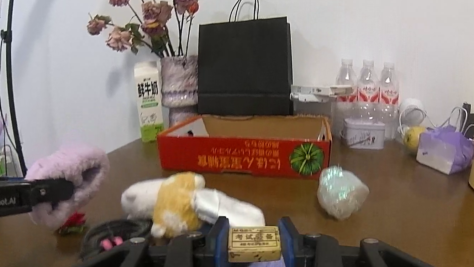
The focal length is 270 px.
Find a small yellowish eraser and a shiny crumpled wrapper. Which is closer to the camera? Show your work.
Small yellowish eraser: pixel (253, 244), depth ≈ 12.7 cm
Shiny crumpled wrapper: pixel (341, 192), depth ≈ 30.6 cm
Comparison: 12.7 < 30.6
Answer: small yellowish eraser
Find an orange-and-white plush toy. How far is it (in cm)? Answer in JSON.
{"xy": [179, 203], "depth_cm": 27.1}
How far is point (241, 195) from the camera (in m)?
0.395
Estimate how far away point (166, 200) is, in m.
0.281
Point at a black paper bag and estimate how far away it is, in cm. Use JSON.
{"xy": [245, 67], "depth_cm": 64.8}
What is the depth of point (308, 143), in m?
0.427
